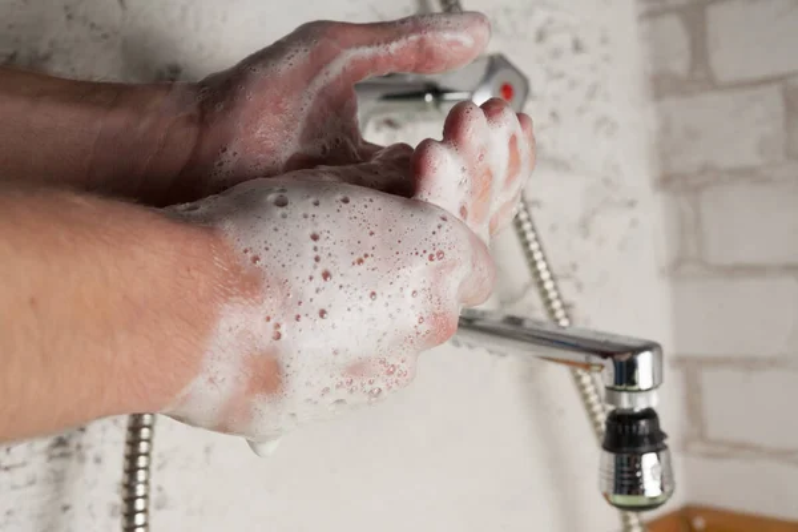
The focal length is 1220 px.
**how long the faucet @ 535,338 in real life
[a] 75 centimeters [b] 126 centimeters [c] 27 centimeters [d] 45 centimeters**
[c] 27 centimeters

